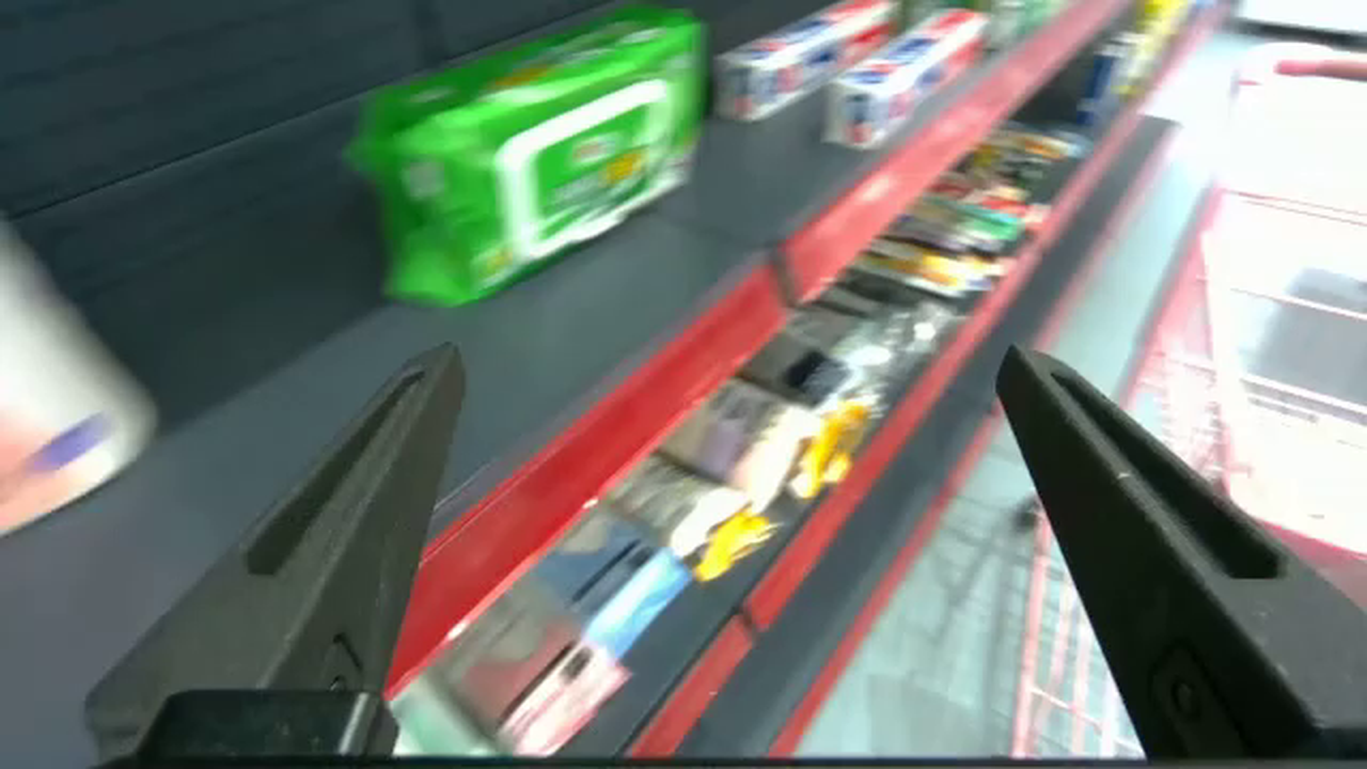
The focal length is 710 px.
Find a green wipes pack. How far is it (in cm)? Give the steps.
Location: (535, 150)
Endpoints: (505, 45), (576, 246)
Span in the image = sqrt((576 - 505)^2 + (246 - 45)^2) = 213 px
True span: about 11.4 cm
Distance = focal length * true span / span in the image = 710 * 11.4 / 213 = 38.0 cm
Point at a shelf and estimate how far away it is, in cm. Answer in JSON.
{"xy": [535, 342], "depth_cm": 35.7}
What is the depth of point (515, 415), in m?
0.318
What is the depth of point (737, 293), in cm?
38.4
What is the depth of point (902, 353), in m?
0.931
